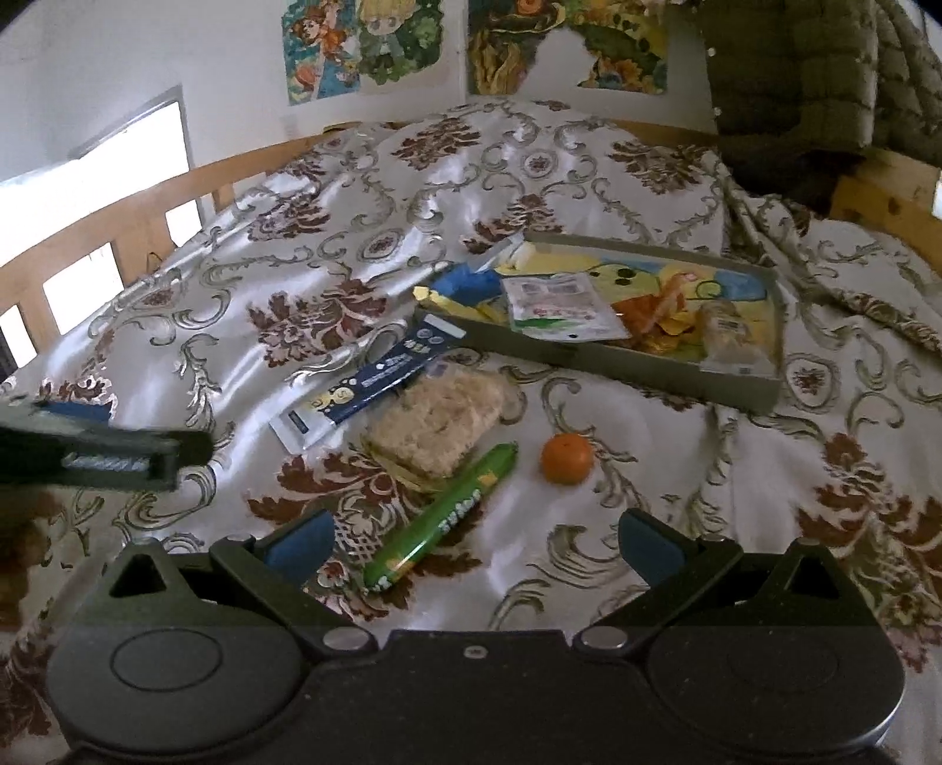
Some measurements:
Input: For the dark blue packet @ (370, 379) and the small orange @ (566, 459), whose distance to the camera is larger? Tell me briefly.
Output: The dark blue packet, it's more distant.
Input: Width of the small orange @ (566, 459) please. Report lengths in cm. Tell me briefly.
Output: Probably around 3.8 centimetres.
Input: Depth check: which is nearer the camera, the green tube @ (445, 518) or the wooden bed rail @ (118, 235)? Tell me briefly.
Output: The green tube is closer to the camera.
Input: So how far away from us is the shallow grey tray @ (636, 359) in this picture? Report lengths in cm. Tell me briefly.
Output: Estimated at 33.4 centimetres.
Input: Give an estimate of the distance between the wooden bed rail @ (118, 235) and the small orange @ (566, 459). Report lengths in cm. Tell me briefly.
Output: 68.7 centimetres
